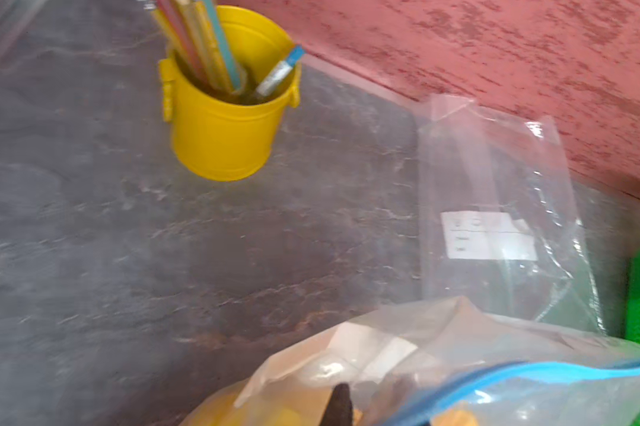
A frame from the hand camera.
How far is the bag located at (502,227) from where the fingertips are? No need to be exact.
17 in

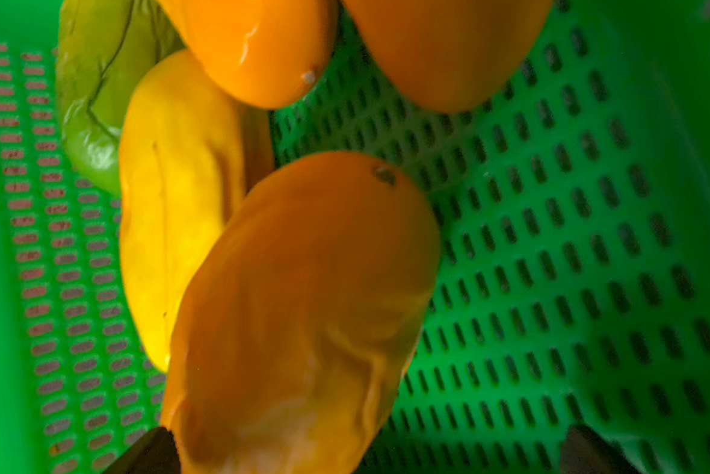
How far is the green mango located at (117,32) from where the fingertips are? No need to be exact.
7 in

